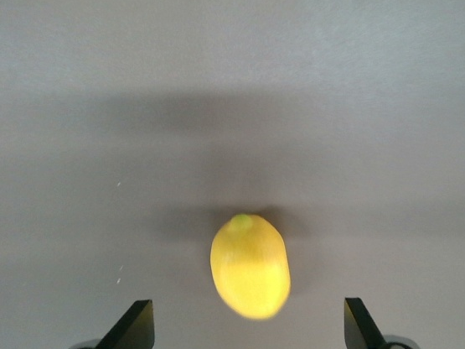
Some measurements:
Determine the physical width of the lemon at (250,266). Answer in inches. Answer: 2.4
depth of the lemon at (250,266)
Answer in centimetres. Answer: 24.0
